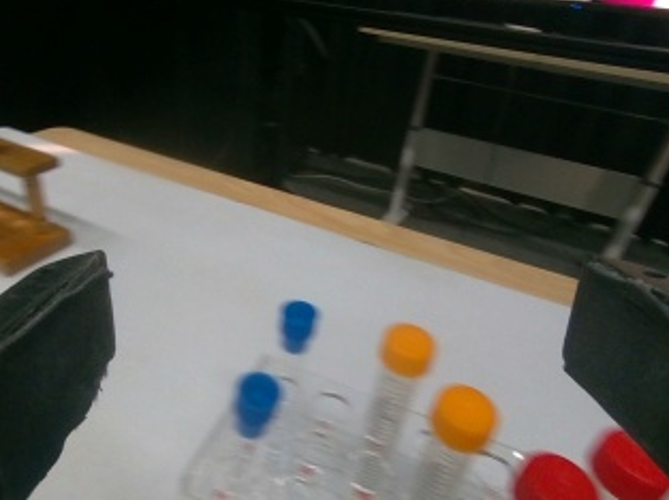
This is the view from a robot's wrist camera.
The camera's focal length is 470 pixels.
How wide is the round orange screw cap seen at 409,345, for grasping purposes? Answer in inches. Tell me briefly.
Just about 0.7 inches.

Quick one: depth of the round orange screw cap seen at 409,345? Answer in inches. Tell me briefly.
Somewhere near 7.1 inches.

